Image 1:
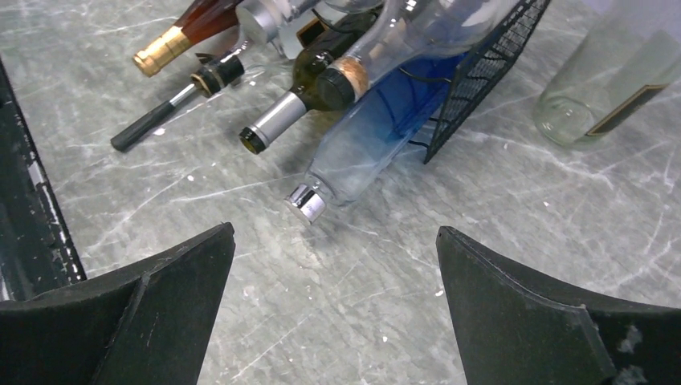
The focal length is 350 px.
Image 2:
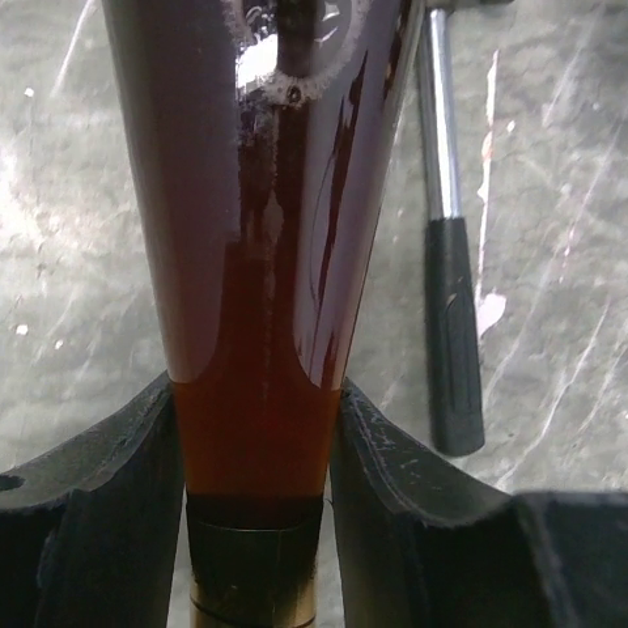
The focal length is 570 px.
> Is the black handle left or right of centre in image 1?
left
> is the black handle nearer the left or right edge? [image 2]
right
